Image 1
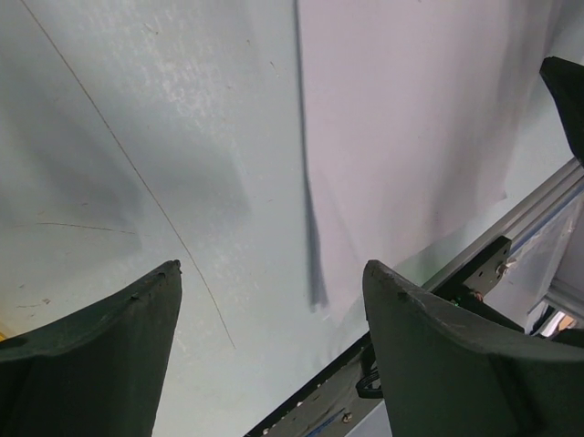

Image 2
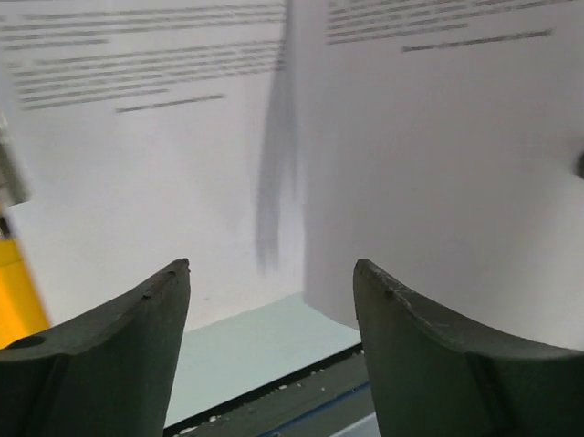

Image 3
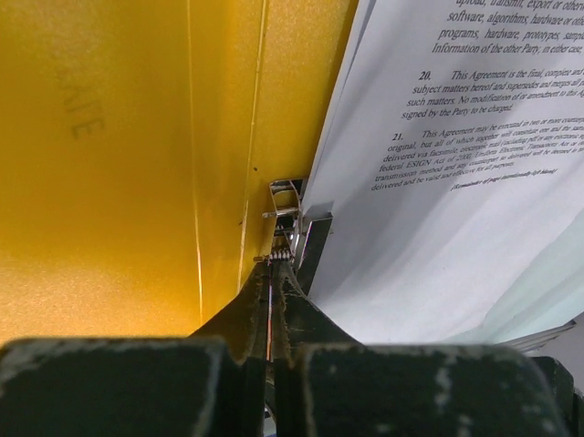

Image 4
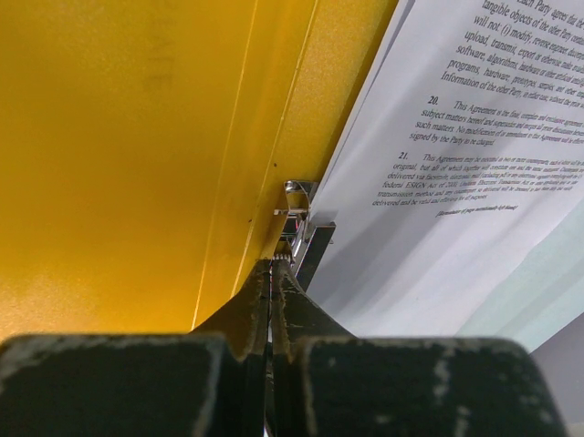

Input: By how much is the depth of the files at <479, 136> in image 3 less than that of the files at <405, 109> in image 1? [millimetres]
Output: 60 mm
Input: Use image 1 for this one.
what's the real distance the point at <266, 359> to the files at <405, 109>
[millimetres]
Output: ~173 mm
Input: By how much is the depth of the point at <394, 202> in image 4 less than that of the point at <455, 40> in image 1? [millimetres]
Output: 59 mm
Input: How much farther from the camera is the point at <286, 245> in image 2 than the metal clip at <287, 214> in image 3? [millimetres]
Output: 193 mm
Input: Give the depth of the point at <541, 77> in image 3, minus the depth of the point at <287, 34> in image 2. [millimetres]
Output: -113 mm
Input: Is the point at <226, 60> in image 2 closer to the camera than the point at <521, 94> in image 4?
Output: No
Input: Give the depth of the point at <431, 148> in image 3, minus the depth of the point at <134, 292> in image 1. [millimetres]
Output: 43 mm
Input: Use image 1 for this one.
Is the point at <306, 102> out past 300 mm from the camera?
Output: No
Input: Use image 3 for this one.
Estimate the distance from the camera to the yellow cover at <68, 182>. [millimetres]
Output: ~91 mm
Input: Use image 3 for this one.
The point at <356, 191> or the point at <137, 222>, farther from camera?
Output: The point at <356, 191>
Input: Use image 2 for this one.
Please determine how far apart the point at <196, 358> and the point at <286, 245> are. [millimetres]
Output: ~123 mm
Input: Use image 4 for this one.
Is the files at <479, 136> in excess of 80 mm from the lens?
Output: Yes
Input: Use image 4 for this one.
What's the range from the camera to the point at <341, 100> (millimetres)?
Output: ~112 mm
